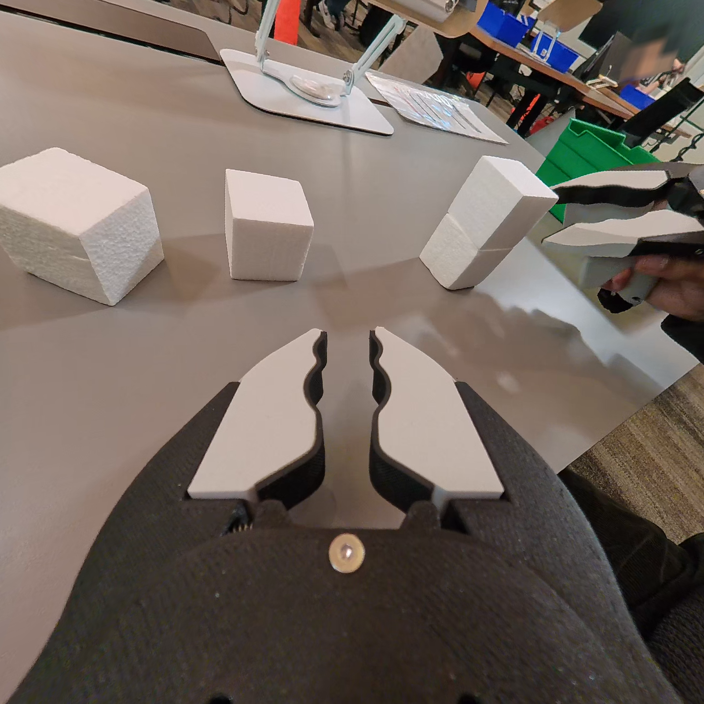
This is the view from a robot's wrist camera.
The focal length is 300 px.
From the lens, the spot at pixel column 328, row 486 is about 15.4 cm away.
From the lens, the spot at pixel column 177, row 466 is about 6.8 cm away.
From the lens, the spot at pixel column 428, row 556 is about 4.9 cm away.
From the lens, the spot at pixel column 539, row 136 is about 258.4 cm away.
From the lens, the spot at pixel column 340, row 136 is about 39.0 cm away.
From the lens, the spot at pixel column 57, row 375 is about 14.1 cm away.
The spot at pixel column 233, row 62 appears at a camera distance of 39.6 cm.
